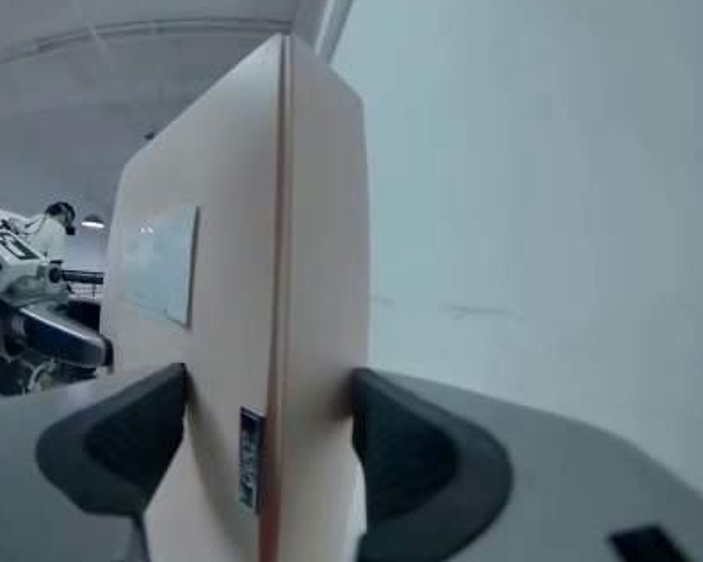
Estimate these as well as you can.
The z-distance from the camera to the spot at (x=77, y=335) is 13.7 centimetres.
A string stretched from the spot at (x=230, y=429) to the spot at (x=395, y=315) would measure 57.4 centimetres.
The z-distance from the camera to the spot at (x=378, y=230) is 71.9 centimetres.
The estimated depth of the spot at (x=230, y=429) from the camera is 7.7 centimetres.
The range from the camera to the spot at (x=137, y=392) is 5.9 centimetres.
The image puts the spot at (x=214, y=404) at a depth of 8.2 centimetres.
